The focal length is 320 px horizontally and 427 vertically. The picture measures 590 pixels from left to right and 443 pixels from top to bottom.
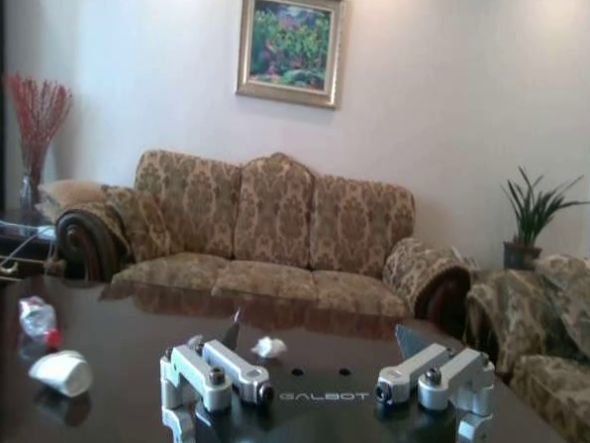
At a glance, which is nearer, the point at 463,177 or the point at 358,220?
the point at 358,220

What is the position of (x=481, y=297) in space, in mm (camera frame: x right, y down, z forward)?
(916, 281, 1559)

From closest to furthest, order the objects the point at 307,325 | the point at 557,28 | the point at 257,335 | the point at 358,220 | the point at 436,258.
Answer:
the point at 257,335
the point at 307,325
the point at 436,258
the point at 358,220
the point at 557,28

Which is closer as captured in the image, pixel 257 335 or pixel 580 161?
pixel 257 335

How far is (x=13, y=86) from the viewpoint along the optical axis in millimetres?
2344

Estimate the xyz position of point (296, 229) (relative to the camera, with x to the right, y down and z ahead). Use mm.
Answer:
(11, 43, 2371)

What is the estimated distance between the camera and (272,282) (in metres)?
1.811

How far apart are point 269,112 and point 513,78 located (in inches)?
80.86

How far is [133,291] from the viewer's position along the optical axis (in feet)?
4.235

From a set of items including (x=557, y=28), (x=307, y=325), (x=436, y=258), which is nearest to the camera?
(x=307, y=325)

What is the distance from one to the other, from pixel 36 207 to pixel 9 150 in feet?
2.041

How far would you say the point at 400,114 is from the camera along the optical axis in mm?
2666

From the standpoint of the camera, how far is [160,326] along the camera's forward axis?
3.402 ft

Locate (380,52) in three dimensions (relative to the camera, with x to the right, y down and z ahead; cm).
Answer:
(70.1, -104.0, 262.9)

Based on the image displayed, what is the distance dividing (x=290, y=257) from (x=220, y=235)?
52.3 centimetres

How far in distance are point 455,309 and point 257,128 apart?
176.4 centimetres

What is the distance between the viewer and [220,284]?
1.760 metres

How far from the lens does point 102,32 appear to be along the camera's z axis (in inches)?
101.25

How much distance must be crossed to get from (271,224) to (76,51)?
1.903 meters

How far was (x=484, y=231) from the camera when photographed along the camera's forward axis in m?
2.735

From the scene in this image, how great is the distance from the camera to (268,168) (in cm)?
243.0

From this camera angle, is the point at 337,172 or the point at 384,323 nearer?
the point at 384,323

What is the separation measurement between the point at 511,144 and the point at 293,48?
1.937 metres
